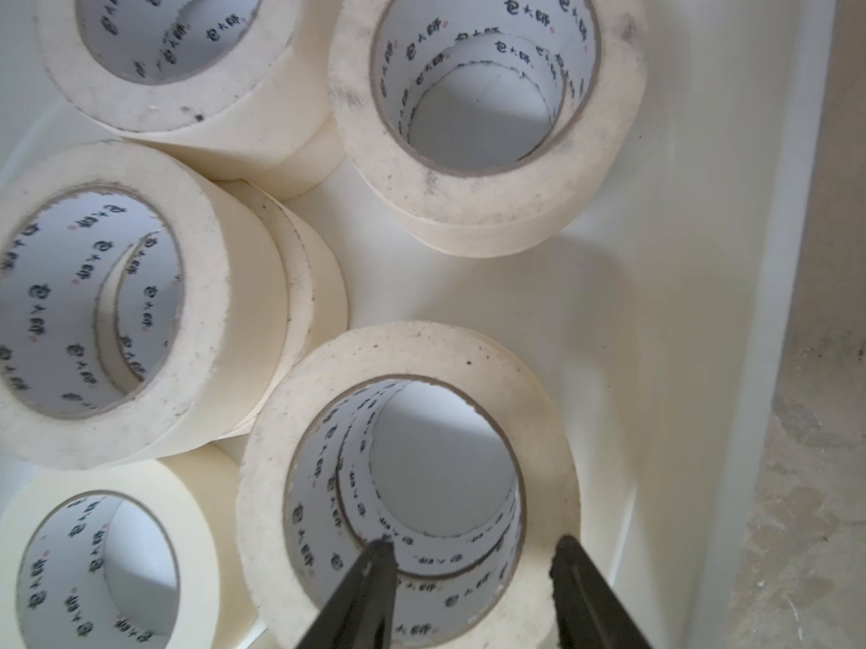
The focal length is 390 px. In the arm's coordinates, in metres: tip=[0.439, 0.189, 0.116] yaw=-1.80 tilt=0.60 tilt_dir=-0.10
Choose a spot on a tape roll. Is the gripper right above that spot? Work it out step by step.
Tape roll: at (469, 497)
Going straight down, the gripper lands at: (488, 478)
Error right in the picture ~ -0.008 m
Error up in the picture ~ -0.008 m
Picture right, in the arm's axes = (cos(yaw), sin(yaw)) = (cos(-1.80), sin(-1.80)) = (-0.227, -0.974)
Picture up, in the arm's axes = (-sin(yaw), cos(yaw)) = (0.974, -0.227)
Move = error right * picture right + error up * picture up = -0.008 * (-0.227, -0.974) + (-0.008) * (0.974, -0.227) = (-0.006, 0.010) m
Target = tip + move = (0.439, 0.189) + (-0.006, 0.010) = (0.433, 0.199) m
Distance to move = sqrt((-0.006)**2 + 0.010**2) = 0.012 m
Lined up (within 0.02 m)? 0.012 < 0.02, so yes
